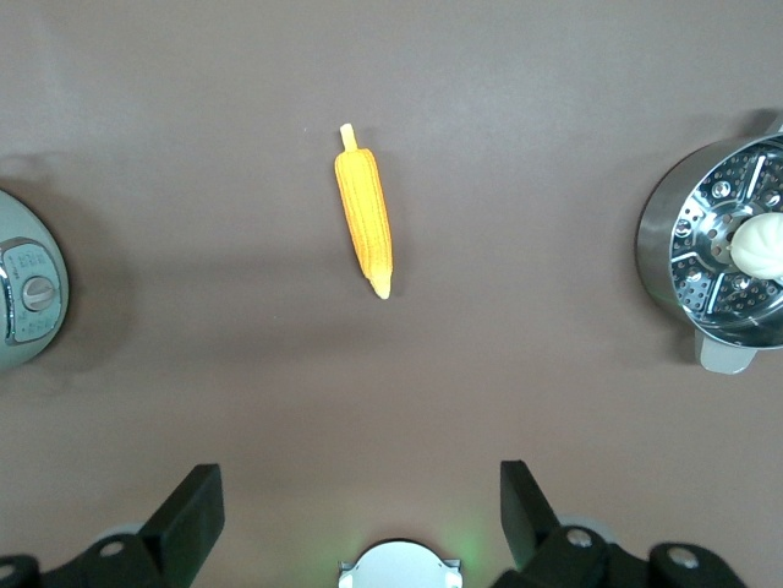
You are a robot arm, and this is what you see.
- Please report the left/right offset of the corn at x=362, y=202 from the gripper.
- 0.022m to the left
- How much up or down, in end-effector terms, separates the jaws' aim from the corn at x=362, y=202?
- 0.121m up
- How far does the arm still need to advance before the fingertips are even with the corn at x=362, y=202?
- 0.395m
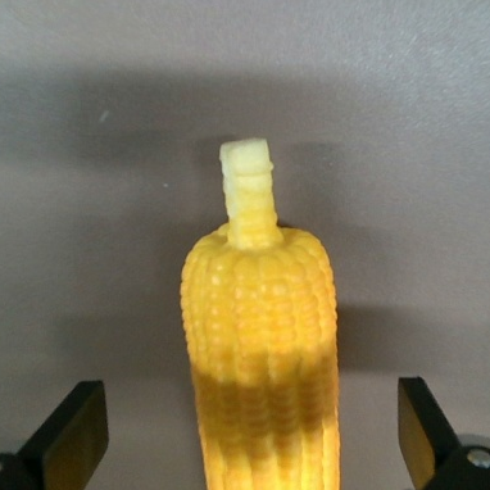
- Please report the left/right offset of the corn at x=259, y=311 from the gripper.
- 0.003m to the right
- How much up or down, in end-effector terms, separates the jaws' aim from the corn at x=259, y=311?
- 0.032m up
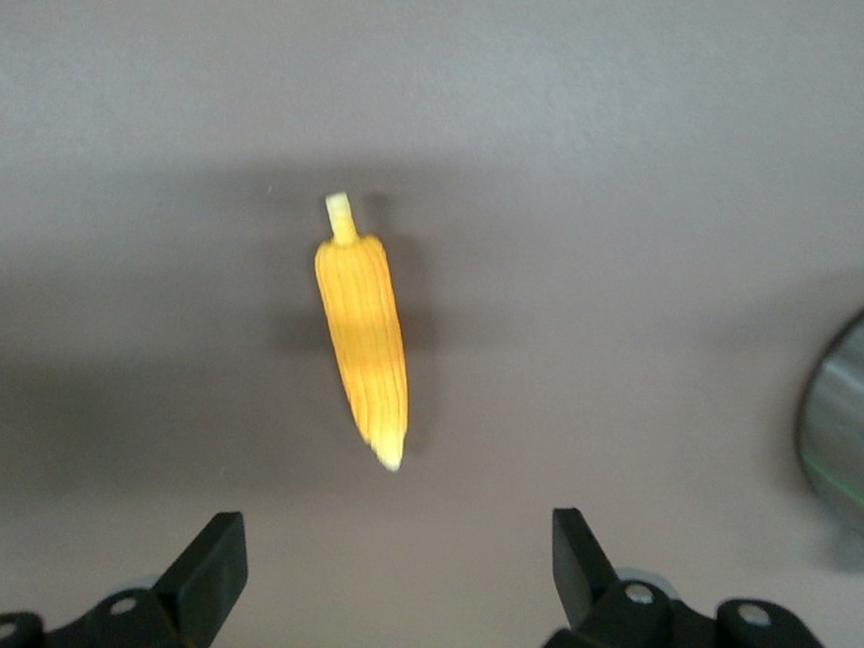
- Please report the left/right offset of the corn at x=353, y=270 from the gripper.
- 0.040m to the left
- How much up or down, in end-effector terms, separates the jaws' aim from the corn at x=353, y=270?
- 0.075m up
